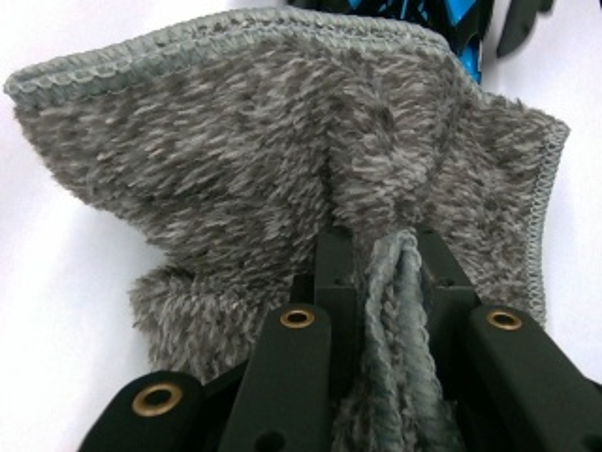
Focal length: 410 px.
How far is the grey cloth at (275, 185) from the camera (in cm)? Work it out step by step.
True size ≈ 11.3 cm
Edges: (112, 212), (565, 138)
Apparent size = √((565 - 112)² + (212 - 138)²) = 459 px
Depth = focal length × true size / apparent size = 410 × 11.3 / 459 = 10.1 cm
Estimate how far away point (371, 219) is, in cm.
9.2
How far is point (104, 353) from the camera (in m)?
0.124
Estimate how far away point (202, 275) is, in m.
0.104
